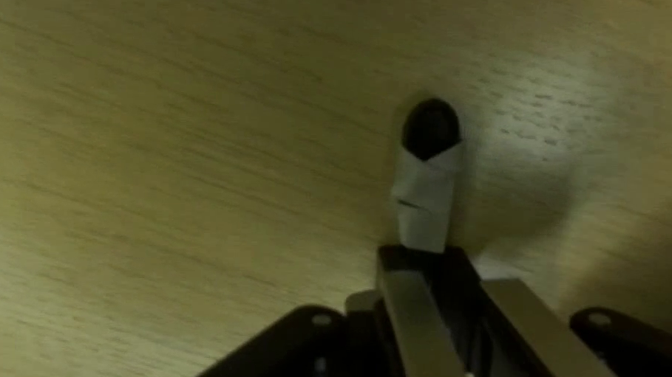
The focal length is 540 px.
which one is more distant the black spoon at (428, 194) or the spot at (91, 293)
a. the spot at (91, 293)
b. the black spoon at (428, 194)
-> a.
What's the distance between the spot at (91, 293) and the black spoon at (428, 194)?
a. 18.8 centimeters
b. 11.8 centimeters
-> b.
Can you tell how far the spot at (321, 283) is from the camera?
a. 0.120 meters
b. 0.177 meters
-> b.
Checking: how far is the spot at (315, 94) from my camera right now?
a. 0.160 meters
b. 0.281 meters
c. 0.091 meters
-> a.
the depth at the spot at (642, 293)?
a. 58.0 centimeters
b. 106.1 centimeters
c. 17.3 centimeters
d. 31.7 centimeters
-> c.
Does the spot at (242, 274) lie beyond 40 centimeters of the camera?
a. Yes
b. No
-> b.
